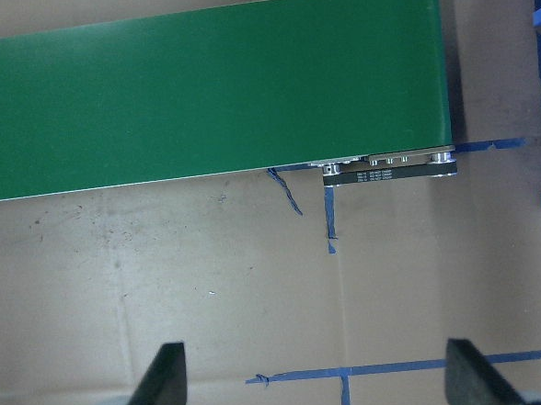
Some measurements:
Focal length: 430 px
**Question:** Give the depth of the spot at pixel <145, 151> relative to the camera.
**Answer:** 401 millimeters

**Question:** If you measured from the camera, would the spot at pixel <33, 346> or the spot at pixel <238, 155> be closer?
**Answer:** the spot at pixel <238, 155>

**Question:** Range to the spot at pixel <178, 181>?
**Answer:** 475 millimeters

